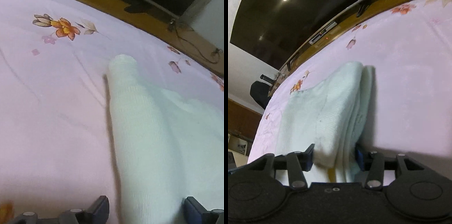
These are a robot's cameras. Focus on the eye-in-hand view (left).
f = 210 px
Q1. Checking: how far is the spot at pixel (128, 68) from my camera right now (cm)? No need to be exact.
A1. ~24 cm

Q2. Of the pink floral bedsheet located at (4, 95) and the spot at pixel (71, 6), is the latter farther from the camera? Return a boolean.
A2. True

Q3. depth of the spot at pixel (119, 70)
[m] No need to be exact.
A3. ~0.24 m

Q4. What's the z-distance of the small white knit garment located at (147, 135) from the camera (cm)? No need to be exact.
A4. ~18 cm

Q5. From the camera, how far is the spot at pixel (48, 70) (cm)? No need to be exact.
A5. ~21 cm

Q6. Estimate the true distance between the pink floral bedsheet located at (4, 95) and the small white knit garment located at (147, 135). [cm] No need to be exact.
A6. ~13 cm

